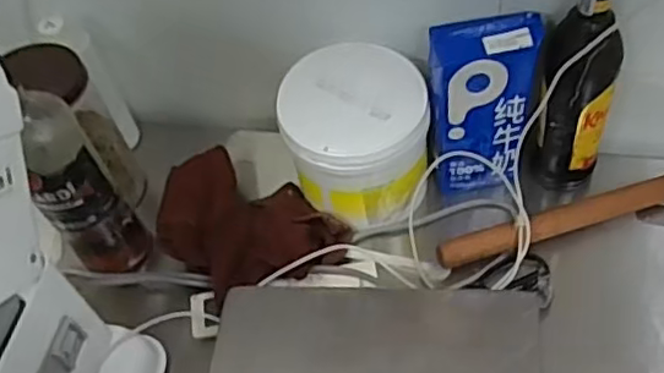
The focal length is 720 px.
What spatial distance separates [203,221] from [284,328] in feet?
0.645

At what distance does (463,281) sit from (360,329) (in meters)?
0.186

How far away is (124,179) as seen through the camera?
895mm

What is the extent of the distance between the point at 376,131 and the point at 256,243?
0.173 metres

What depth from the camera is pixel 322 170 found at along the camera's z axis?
29.76 inches

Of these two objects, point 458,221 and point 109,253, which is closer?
point 109,253

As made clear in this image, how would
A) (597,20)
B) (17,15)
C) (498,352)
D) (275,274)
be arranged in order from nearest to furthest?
(498,352), (597,20), (275,274), (17,15)

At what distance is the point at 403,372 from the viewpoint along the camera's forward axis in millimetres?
606

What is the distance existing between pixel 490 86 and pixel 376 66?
0.423ft

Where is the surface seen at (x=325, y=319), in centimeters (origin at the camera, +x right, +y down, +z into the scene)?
(-0.5, 11.9, 64.3)

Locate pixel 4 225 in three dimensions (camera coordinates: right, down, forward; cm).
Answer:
(-24.5, 3.1, 58.6)

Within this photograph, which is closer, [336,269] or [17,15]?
[336,269]

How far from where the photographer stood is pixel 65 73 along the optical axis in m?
0.809

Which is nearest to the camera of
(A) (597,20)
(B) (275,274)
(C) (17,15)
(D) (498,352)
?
(D) (498,352)

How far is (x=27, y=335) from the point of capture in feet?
2.026

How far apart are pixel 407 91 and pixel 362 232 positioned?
17.0cm

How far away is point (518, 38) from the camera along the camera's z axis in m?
0.704

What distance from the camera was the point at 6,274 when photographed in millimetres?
593

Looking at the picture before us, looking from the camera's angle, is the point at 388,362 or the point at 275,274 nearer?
the point at 388,362

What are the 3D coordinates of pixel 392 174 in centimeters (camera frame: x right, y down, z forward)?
(6.6, -1.3, 77.2)

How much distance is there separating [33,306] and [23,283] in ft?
0.079

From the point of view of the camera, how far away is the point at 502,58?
0.713 m

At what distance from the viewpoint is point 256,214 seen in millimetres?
794
